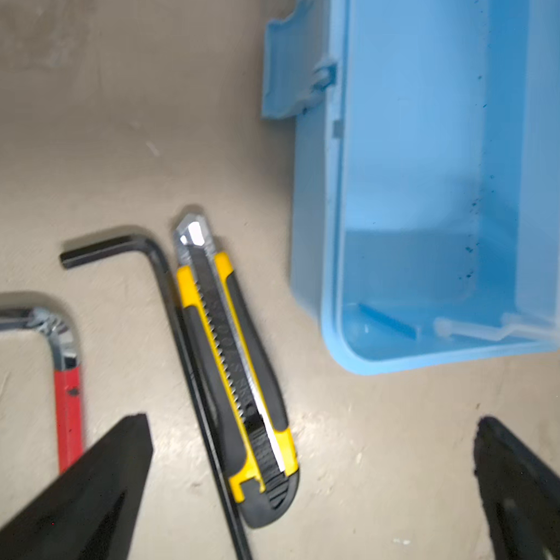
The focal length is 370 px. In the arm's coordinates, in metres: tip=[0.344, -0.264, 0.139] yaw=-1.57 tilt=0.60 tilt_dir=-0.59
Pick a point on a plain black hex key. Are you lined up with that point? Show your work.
Plain black hex key: pixel (141, 244)
Going straight down, the gripper lands at: (233, 336)
Offset right in the picture ≈ -0.045 m
Offset up in the picture ≈ 0.046 m
Picture right, in the arm's axes = (cos(yaw), sin(yaw)) = (cos(-1.57), sin(-1.57)) = (0.001, -1.000)
Picture up, in the arm's axes = (-sin(yaw), cos(yaw)) = (1.000, 0.001)
Move = offset right × picture right + offset up × picture up = -0.045 × (0.001, -1.000) + 0.046 × (1.000, 0.001) = (0.046, 0.045) m
New position = tip + move = (0.344, -0.264) + (0.046, 0.045) = (0.390, -0.219) m
Distance to move = √(0.046² + 0.045²) = 0.064 m
Lined up (within 0.02 m)? 0.064 ≥ 0.02, so no
